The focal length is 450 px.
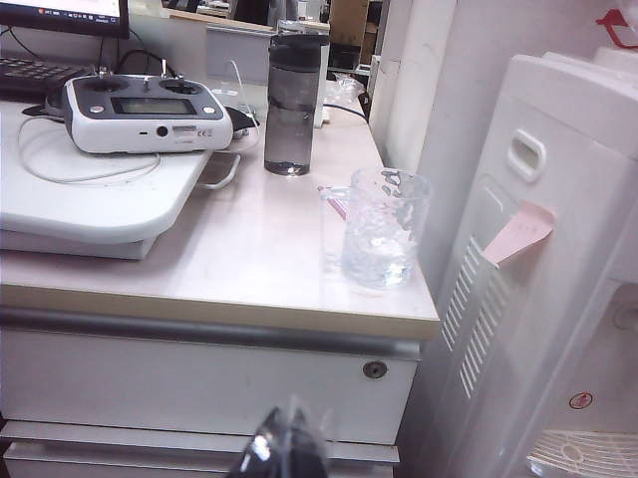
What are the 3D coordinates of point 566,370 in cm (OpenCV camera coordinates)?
(23.1, 12.6, 44.0)

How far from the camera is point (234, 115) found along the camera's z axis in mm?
662

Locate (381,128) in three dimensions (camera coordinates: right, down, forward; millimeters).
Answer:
(116, -240, 973)

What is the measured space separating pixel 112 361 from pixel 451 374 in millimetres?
458

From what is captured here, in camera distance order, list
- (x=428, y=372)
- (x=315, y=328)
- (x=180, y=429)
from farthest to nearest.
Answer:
(x=428, y=372) → (x=180, y=429) → (x=315, y=328)

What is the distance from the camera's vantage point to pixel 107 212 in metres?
0.387

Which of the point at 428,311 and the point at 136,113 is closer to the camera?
the point at 428,311

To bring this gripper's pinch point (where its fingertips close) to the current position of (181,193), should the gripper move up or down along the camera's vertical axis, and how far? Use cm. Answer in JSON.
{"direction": "up", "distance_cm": 8.4}

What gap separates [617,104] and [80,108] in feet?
1.649

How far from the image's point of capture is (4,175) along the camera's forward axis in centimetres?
42.4

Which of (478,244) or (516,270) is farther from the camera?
(478,244)

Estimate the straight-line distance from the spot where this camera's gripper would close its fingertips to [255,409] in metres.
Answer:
0.413

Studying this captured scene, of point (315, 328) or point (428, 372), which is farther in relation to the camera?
point (428, 372)

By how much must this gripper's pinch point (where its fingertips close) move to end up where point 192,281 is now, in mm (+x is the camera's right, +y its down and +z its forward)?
(-113, -1, 318)

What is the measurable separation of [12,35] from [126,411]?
0.697 metres

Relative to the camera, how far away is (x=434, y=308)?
0.422 m

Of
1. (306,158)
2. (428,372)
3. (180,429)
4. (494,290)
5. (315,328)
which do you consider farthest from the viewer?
(428,372)

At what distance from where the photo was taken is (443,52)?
1.959 feet

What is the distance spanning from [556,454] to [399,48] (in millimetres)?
744

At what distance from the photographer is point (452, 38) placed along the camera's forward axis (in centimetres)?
57.9

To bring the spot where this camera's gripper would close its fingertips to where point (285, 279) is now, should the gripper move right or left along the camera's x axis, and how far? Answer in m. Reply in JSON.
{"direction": "left", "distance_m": 0.031}

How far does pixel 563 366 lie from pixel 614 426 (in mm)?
180

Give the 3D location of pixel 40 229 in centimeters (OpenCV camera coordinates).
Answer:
(-23.4, -0.9, 37.1)

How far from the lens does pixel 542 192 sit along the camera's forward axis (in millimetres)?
456

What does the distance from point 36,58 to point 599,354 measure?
966 millimetres

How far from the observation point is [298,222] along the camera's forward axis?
54.1 cm

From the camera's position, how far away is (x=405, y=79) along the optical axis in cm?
82.3
